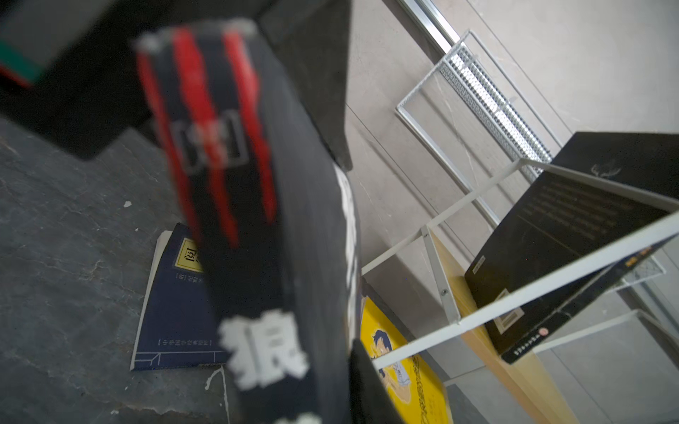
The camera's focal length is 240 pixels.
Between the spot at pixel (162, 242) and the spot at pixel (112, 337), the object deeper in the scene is the spot at pixel (162, 242).
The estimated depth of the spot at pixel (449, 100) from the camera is 46.3 centimeters.
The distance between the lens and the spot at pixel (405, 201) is 53.9 centimeters.
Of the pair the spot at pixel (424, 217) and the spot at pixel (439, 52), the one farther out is the spot at pixel (424, 217).
